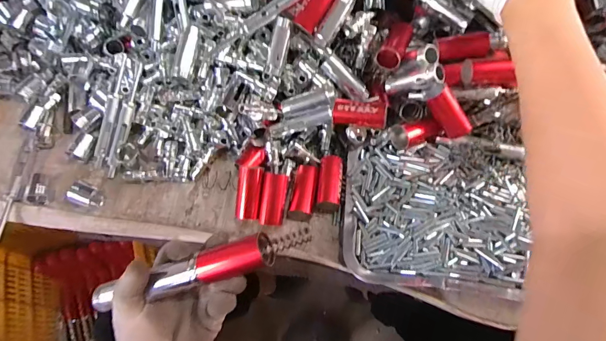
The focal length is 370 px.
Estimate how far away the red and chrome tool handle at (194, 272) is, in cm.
33.2
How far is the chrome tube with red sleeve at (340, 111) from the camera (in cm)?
45.2
